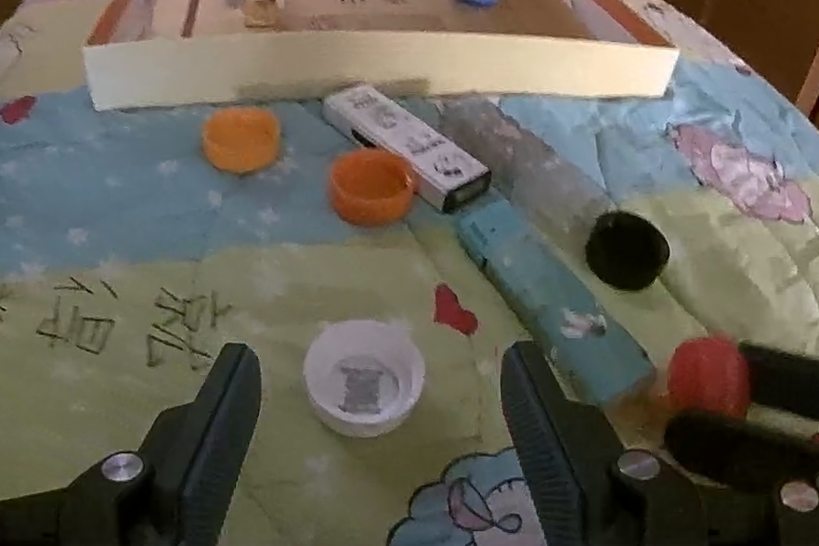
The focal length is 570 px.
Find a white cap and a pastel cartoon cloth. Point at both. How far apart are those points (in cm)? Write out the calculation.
White cap: pixel (362, 369), depth ~ 15.1 cm
Pastel cartoon cloth: pixel (47, 280), depth ~ 16.2 cm
Gap across the image ~ 10.6 cm
Depth gap = 16.2 - 15.1 = 1.1 cm
Total distance = sqrt(gap across the image**2 + depth gap**2) = sqrt(10.6**2 + 1.1**2) = 10.7 cm
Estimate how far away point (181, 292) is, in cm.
16.8
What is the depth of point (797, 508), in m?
0.059
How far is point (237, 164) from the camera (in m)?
0.211
